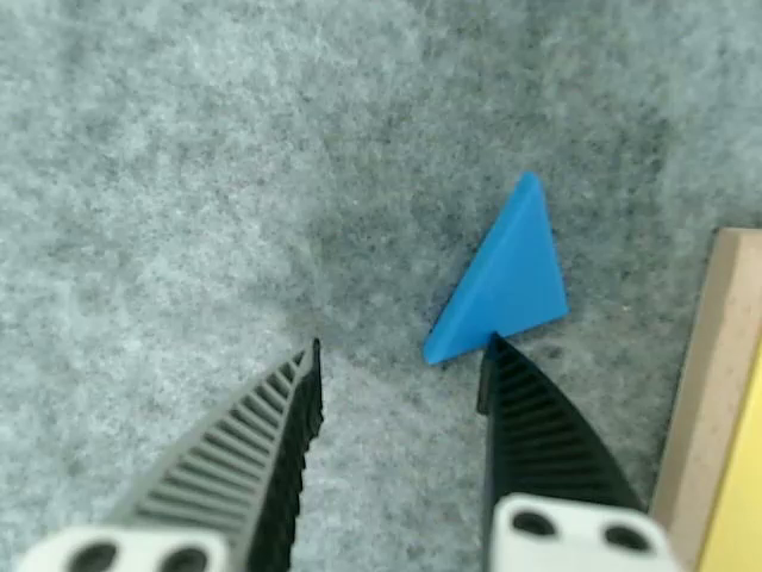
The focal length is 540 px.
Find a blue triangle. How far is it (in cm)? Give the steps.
Pixel: (508, 292)
Edges: (472, 263), (561, 315)
Apparent span = sqrt((561 - 472)**2 + (315 - 263)**2) = 103 px
Actual span ~ 2.4 cm
Distance = focal length * actual span / apparent span = 540 * 2.4 / 103 = 12.6 cm
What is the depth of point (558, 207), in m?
0.122
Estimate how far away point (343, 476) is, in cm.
13.7
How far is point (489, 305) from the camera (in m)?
0.117
